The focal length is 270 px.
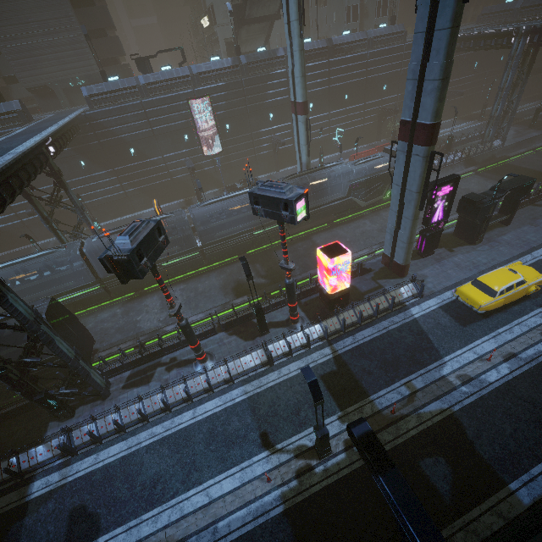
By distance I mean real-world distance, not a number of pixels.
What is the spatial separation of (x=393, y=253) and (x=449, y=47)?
11.4m

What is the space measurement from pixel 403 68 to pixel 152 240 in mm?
46617

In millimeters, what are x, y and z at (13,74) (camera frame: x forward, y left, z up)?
(35094, 33394, 25388)

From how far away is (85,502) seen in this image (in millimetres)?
12102

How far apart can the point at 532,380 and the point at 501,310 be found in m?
4.58

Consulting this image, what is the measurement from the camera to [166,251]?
74.5ft

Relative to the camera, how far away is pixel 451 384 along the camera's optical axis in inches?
535

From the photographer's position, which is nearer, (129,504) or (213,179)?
(129,504)

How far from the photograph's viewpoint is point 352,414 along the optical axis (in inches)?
521

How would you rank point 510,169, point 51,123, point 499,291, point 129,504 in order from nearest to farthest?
point 129,504
point 499,291
point 51,123
point 510,169

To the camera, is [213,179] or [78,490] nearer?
[78,490]

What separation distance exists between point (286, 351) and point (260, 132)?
3144 centimetres

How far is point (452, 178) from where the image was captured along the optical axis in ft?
57.4

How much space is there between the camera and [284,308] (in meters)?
19.2

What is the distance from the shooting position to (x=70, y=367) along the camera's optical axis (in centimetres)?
1366

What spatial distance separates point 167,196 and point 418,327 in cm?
3386

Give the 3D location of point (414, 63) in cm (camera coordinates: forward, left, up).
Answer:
(1307, -692, 1003)

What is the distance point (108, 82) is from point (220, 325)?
2994 centimetres

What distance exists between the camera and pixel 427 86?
1288 cm

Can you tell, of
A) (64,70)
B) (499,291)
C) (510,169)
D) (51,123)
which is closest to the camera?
(499,291)

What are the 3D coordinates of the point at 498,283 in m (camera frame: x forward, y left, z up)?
(15.37, -12.89, -0.70)

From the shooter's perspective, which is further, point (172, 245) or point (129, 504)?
point (172, 245)

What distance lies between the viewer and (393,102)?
137 ft
